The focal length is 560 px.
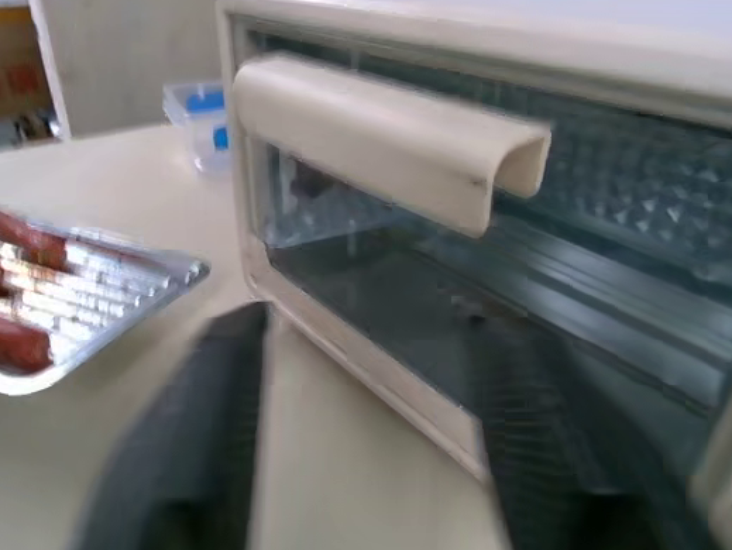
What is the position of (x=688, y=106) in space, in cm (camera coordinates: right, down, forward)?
(8.2, -4.3, 14.5)

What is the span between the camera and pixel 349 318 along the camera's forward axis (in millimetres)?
303

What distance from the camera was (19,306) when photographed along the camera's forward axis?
331 mm

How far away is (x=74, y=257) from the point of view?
378 mm

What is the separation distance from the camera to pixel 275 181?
0.328 metres

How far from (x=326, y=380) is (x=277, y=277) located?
6.9 cm

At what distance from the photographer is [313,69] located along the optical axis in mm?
234

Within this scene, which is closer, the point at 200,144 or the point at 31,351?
the point at 31,351

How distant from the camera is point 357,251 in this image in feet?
1.224

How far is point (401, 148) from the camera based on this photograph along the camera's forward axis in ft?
0.588

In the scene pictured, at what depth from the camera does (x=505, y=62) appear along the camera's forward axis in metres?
0.182

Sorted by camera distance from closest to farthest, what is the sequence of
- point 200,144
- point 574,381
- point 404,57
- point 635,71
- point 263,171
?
point 574,381, point 635,71, point 404,57, point 263,171, point 200,144

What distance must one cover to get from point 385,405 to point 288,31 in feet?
0.653

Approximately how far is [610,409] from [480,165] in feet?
0.330

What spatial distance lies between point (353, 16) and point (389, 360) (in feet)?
0.511

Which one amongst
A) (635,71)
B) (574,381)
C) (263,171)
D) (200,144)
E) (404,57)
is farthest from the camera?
(200,144)

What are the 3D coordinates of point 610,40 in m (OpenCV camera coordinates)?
(0.066, -0.064, 0.153)

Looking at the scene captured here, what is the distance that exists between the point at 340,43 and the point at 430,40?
2.06 inches

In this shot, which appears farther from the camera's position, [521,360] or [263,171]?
[263,171]

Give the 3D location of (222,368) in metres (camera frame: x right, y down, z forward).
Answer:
(-0.019, 0.012, 0.073)

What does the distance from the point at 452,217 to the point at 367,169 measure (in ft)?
0.129

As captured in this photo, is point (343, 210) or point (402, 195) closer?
point (402, 195)

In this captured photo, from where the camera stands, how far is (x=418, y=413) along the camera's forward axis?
26.8 centimetres
